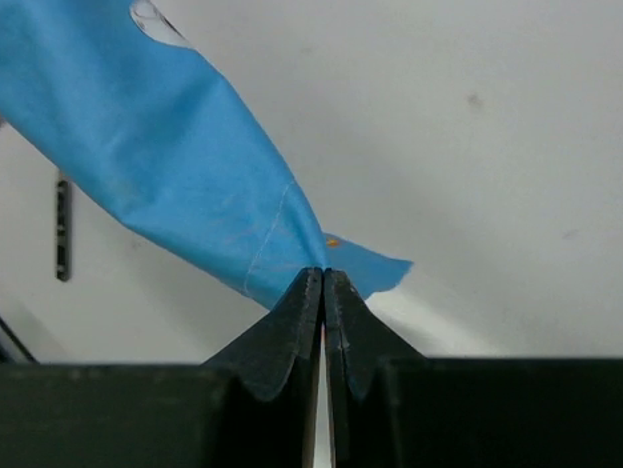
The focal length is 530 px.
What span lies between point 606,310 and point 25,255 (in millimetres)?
541

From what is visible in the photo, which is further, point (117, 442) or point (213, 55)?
point (213, 55)

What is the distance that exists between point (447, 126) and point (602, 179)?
0.14 m

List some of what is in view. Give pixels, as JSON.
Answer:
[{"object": "cloth", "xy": [155, 143]}]

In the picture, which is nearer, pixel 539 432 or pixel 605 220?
pixel 539 432

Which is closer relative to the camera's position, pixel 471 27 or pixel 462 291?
pixel 462 291

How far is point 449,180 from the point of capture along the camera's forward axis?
0.46 meters

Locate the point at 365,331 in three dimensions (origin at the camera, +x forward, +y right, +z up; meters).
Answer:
(0.096, 0.010, -0.017)

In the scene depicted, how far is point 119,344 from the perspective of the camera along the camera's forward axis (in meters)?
0.48

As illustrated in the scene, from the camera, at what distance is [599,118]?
442 mm

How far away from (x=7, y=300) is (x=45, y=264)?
0.165ft

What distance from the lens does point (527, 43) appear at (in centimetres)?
49.2

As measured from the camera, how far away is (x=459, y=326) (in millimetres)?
406

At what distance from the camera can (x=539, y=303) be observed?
39.7cm

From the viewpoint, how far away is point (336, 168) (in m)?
0.49

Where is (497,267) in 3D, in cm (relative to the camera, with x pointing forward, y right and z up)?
(41.6, 14.8, -2.6)

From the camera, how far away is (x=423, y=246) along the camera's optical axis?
1.440ft

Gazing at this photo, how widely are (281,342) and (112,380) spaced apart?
59mm
